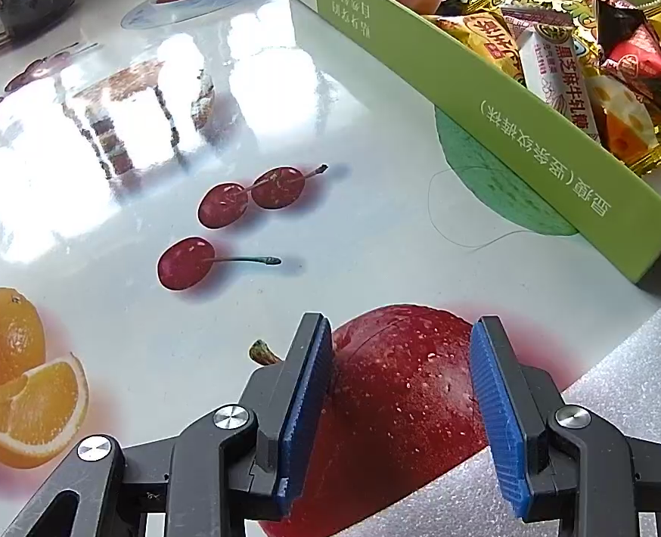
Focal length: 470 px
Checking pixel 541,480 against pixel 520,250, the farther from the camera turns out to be pixel 520,250.
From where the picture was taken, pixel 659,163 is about 14.1 cm away.
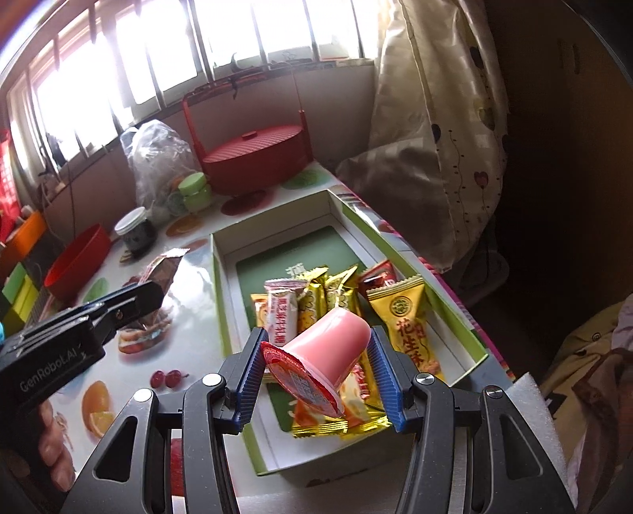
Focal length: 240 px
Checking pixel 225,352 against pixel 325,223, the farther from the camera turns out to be pixel 325,223.
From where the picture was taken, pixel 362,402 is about 12.2 cm away.
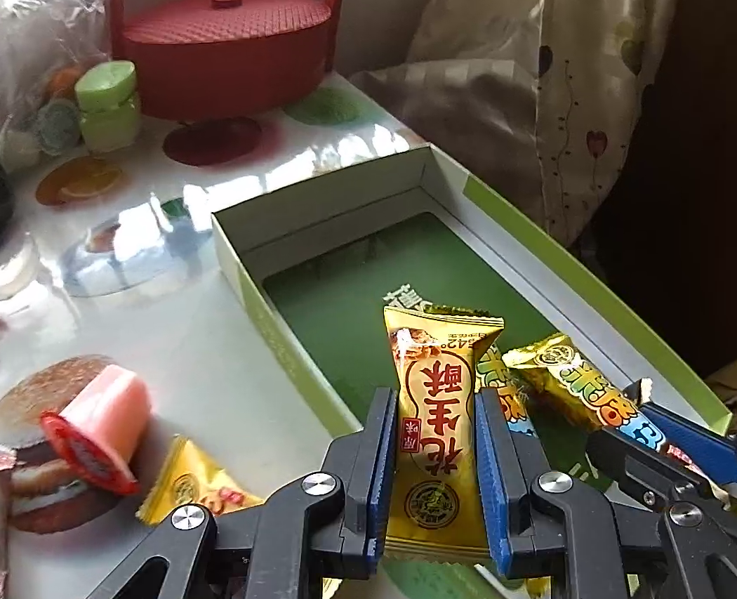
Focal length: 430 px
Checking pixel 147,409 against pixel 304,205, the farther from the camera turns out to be pixel 304,205.
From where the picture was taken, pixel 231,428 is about 17.4 cm away.
